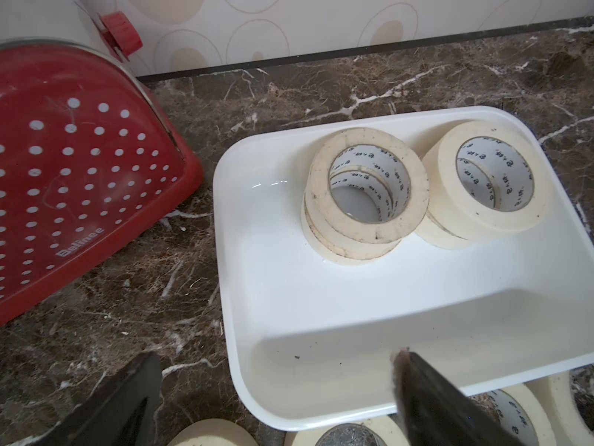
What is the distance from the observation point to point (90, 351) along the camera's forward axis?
247 millimetres

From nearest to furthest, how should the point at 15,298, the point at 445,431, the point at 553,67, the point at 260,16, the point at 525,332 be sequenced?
the point at 445,431 < the point at 15,298 < the point at 525,332 < the point at 260,16 < the point at 553,67

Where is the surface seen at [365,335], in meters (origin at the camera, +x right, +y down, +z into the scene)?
(0.074, 0.115, 0.280)

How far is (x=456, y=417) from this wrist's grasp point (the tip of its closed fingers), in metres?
0.056

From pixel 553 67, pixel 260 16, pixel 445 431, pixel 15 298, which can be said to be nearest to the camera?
pixel 445 431

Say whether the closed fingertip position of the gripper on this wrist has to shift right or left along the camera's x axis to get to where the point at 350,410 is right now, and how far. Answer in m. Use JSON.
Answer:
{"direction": "right", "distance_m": 0.048}

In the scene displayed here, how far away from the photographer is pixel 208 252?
11.42 inches

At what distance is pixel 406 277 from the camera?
0.304 meters

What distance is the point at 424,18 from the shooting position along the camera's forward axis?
1.408ft

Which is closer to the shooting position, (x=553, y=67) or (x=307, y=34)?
(x=307, y=34)

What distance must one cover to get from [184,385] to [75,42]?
0.923 ft

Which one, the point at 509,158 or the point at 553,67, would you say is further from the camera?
the point at 553,67

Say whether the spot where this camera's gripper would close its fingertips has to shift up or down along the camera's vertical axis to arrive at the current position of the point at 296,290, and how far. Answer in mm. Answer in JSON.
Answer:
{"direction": "down", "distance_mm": 22}

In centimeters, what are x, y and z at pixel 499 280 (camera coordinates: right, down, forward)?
(23.9, 6.3, 31.7)

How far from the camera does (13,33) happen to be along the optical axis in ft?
0.406

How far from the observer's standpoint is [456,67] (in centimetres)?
41.5

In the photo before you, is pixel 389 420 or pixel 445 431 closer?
pixel 445 431

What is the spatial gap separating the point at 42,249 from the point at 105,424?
0.223m

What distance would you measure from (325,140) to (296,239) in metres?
0.111

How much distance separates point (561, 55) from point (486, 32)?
11.7cm

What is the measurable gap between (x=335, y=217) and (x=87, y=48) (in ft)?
0.699

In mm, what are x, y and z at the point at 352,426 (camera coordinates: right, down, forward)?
(55, 192, 257)

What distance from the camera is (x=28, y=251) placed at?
0.192 metres

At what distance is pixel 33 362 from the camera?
0.779 ft

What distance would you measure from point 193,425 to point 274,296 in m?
0.136

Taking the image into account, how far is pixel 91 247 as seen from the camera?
0.240 metres

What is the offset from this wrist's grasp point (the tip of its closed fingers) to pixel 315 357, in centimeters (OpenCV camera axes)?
(2.6, 8.3, 17.3)
